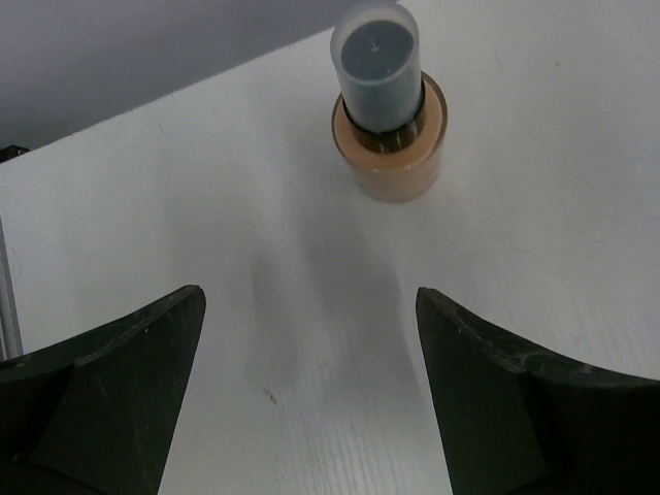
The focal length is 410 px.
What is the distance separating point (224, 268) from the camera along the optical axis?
0.192 metres

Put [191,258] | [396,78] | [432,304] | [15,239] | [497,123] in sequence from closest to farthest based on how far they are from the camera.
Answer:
[396,78] < [432,304] < [497,123] < [191,258] < [15,239]

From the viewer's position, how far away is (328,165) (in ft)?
0.599

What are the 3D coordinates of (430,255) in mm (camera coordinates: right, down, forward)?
(45, 2, 169)

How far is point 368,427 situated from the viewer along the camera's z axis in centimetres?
17.1

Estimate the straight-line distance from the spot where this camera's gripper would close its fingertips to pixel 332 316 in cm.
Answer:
3.2

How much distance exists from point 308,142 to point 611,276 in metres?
0.135

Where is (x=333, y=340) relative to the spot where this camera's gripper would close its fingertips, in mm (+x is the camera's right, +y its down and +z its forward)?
(10, 22, 27)

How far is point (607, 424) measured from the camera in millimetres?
49

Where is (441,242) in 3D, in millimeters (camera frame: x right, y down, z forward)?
(50, -4, 168)

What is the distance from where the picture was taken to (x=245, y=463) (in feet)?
0.600

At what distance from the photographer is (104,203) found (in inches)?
8.29

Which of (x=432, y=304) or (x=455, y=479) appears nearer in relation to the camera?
(x=455, y=479)

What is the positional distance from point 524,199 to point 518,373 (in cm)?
11.0

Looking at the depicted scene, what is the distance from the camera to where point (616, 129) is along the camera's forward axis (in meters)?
0.155

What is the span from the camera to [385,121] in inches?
4.25

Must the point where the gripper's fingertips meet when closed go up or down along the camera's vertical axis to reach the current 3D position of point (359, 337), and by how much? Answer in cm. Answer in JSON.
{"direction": "down", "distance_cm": 2.0}

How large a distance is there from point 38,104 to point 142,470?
21.8 centimetres

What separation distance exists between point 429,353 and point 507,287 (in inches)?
2.09

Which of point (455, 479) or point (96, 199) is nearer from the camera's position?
point (455, 479)

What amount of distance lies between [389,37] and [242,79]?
0.122m

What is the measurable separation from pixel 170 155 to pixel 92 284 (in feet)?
0.259

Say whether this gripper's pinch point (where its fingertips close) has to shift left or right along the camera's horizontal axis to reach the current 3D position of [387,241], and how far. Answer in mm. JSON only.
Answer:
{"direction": "right", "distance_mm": 33}

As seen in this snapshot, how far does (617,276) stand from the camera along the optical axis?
152 millimetres

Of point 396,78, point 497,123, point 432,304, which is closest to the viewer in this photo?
point 396,78

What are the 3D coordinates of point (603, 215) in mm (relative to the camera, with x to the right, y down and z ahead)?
(109, -14, 154)

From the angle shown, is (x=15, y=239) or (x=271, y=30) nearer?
(x=271, y=30)
